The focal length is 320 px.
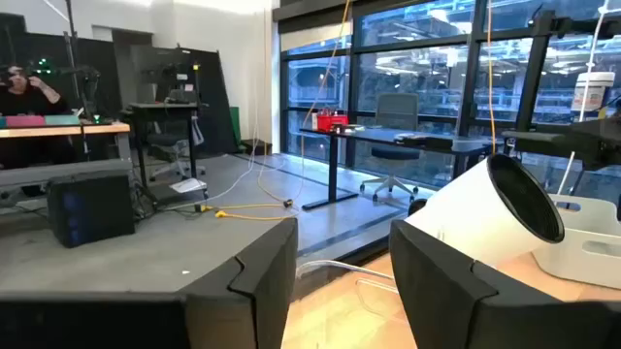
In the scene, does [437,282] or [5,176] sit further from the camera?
[5,176]

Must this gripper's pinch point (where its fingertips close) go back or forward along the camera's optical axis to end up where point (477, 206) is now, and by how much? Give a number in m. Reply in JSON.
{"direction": "forward", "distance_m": 0.205}

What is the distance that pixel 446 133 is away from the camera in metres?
3.56

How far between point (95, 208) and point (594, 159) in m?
2.68

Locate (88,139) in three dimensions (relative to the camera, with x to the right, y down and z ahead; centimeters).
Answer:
(-173.0, -29.9, 239.5)

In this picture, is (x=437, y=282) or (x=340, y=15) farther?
(x=340, y=15)

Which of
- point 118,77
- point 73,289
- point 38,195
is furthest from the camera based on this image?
point 118,77

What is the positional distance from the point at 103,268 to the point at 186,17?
379.5 centimetres

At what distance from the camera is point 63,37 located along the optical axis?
320.8 cm

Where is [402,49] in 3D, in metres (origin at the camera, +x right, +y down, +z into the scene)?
(1.069, -1.542, 3.765)

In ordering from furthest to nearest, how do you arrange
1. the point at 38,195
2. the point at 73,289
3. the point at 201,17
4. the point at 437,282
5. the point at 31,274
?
1. the point at 201,17
2. the point at 38,195
3. the point at 31,274
4. the point at 73,289
5. the point at 437,282

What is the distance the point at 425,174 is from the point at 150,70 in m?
3.08

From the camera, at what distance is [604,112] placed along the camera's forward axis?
1.09 meters

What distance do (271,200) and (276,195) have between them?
0.15 metres

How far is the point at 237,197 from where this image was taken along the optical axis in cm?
330.1

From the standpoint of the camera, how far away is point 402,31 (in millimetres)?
3730

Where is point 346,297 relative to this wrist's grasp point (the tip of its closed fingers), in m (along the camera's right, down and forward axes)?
(0.034, 0.137, 0.300)

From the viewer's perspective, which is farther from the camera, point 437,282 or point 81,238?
point 81,238

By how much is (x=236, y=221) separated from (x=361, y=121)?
92.90 inches

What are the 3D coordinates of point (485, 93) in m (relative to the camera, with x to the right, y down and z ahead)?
(1.791, -0.878, 3.243)

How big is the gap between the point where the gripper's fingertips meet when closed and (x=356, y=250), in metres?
0.42

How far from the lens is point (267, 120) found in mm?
5101

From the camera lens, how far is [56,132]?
2.06 metres

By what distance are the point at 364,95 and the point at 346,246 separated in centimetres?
252.0

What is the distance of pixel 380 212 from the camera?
3.02 metres

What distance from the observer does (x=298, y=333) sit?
0.34m

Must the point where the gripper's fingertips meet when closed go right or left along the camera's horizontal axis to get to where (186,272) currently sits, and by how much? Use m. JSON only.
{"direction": "left", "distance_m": 0.799}
